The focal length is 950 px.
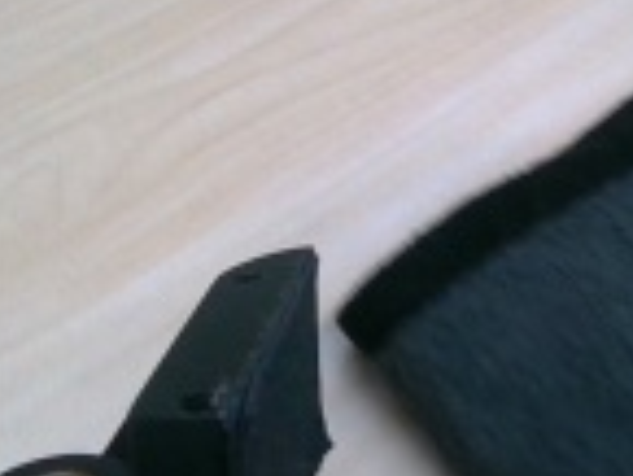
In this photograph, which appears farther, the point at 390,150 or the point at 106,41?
the point at 106,41

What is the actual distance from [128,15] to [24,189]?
0.05 metres

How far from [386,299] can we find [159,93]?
0.07 metres

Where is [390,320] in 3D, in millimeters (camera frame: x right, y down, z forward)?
(13, 14, 157)

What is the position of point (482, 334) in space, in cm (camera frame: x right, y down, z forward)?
(2.7, 1.6, 15.2)

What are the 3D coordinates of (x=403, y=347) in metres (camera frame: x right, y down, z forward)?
(0.015, 0.018, 0.154)

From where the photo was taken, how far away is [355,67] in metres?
0.20

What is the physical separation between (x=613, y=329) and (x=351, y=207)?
0.176 ft

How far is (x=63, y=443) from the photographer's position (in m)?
0.16

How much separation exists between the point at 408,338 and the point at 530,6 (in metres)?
0.09

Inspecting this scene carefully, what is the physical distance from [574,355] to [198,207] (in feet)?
0.24

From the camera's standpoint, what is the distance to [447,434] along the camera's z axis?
0.483 ft

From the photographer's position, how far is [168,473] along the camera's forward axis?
0.07 meters

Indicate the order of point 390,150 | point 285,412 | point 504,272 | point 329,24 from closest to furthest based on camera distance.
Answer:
point 285,412 < point 504,272 < point 390,150 < point 329,24

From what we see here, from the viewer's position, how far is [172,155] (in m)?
0.19

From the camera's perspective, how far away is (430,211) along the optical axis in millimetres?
176

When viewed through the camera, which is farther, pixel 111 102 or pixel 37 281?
pixel 111 102

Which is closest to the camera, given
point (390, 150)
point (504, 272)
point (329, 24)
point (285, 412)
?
point (285, 412)

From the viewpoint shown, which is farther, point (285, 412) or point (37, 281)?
point (37, 281)

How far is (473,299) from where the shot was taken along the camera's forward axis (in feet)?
0.51

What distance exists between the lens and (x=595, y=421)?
0.474 ft

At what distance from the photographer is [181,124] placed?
0.634 ft

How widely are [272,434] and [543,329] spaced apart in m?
0.08
